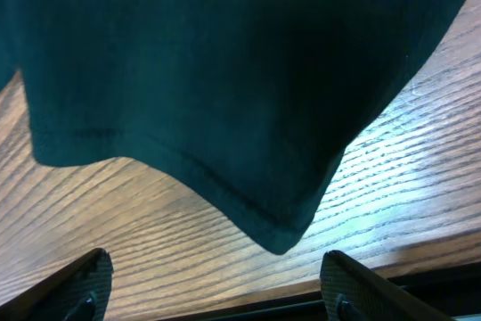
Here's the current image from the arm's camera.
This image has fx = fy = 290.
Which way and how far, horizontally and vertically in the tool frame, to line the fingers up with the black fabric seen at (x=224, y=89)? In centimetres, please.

You'd move 0.4 centimetres right and 4.7 centimetres up.

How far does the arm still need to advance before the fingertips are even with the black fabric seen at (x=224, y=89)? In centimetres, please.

That'd be 5.2 centimetres.

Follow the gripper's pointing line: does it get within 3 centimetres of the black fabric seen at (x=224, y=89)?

No.

